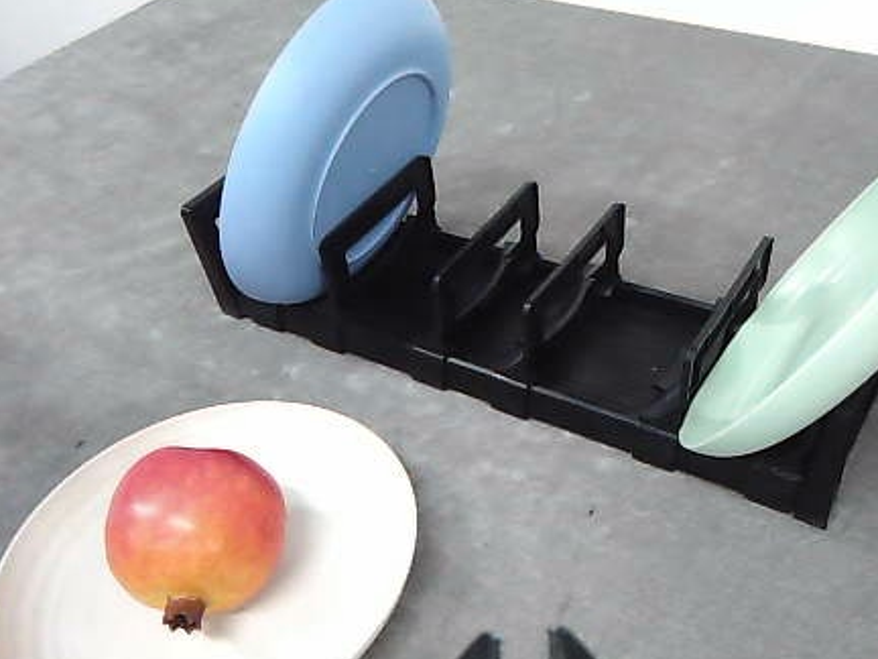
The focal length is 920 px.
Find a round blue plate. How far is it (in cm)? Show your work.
Pixel: (352, 100)
Opposite edges: (225, 264), (434, 7)
Span in the image = √((434 - 225)² + (264 - 7)²) = 331 px
Physical span ≈ 18.0 cm
Distance = focal length × physical span / span in the image = 920 × 18.0 / 331 = 50.0 cm
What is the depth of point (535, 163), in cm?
69.5
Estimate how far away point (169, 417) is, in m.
0.540
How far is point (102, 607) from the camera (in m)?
0.443
